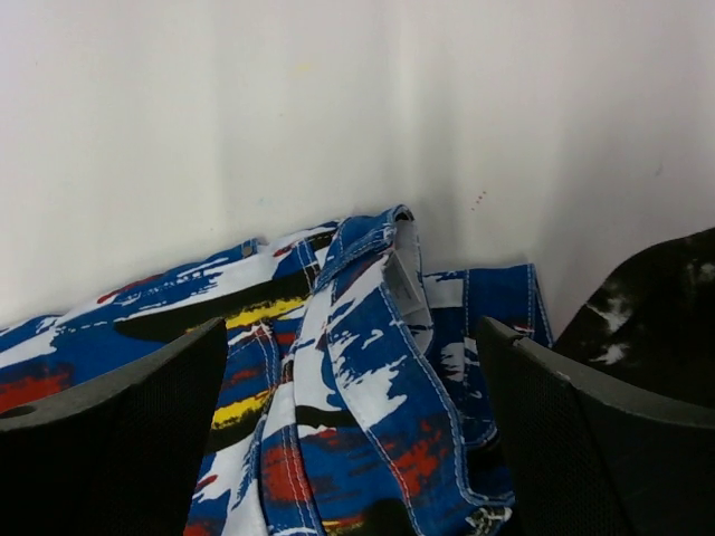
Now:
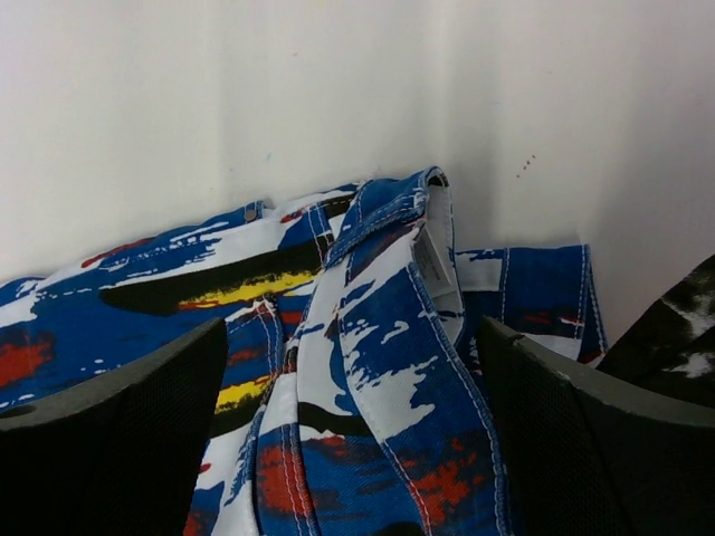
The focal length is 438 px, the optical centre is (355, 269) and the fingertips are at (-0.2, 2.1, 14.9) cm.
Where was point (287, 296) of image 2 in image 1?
[281, 320]
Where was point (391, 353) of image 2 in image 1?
[370, 356]
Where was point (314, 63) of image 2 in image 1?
[298, 122]
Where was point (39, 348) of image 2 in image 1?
[58, 378]
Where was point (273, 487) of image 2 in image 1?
[276, 481]
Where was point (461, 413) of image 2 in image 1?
[427, 400]
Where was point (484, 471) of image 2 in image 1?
[447, 444]
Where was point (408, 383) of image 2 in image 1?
[384, 379]
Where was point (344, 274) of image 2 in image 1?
[330, 296]
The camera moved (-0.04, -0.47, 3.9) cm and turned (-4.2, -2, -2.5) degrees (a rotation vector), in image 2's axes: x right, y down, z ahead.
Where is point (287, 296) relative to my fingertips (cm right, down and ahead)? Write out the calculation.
Same point in image 1: (281, 320)
Lens distortion: small
Corrected for the turn = (281, 320) rotated by (4.2, 2, 2.5) degrees = (296, 285)
Shift in y = 285 − 296 = -11 px
Pixels from centre = 285 − 269 = 16 px
Depth = (focal length × move down − pixels from centre × move ahead) ÷ shift = (438 × (-0.47) − 16 × 3.9) ÷ (-11) = (-205.86 − 62.4) ÷ (-11) = -268.26 ÷ (-11) = 24.4 cm
Right of the camera = (x − centre x) × depth ÷ focal length = (287 − 355) × 24.4 ÷ 438 = -3.8 cm
Down from the camera = (y − centre y) × depth ÷ focal length = (296 − 269) × 24.4 ÷ 438 = 1.5 cm
Offset = (right, down, depth) − fingertips = (-3.8, 1.5, 24.4) − (-0.2, 2.1, 14.9) = (-3.6, -0.6, 9.5) cm
Between the fingers? no
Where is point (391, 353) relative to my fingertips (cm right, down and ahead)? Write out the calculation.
Same point in image 1: (370, 356)
Lens distortion: small
Corrected for the turn = (370, 356) rotated by (4.2, 2, 2.5) degrees = (382, 324)
Shift in y = 324 − 353 = -29 px
Pixels from centre = 324 − 269 = 55 px
Depth = (focal length × move down − pixels from centre × move ahead) ÷ shift = (438 × (-0.47) − 55 × 3.9) ÷ (-29) = (-205.86 − 214.5) ÷ (-29) = -420.36 ÷ (-29) = 14.5 cm
Right of the camera = (x − centre x) × depth ÷ focal length = (391 − 355) × 14.5 ÷ 438 = 1.2 cm
Down from the camera = (y − centre y) × depth ÷ focal length = (353 − 269) × 14.5 ÷ 438 = 2.8 cm
Offset = (right, down, depth) − fingertips = (1.2, 2.8, 14.5) − (-0.2, 2.1, 14.9) = (1.4, 0.7, -0.4) cm
Between the fingers? yes
